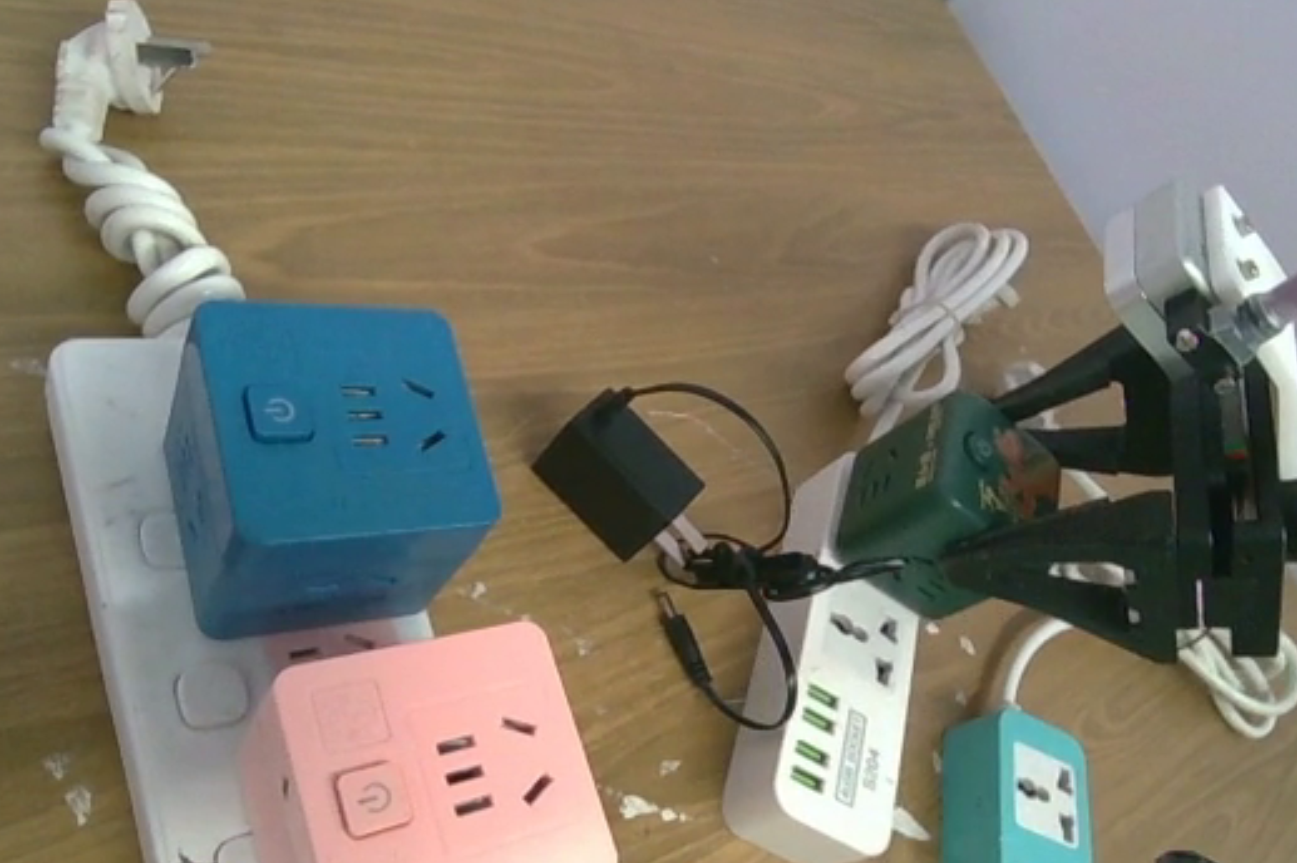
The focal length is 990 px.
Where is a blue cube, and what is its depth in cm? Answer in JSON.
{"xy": [334, 490], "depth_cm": 20.8}
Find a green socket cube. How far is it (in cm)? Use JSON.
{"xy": [952, 472], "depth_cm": 32.0}
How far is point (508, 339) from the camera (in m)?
0.367
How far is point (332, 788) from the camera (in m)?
0.183
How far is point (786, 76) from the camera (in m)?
0.550
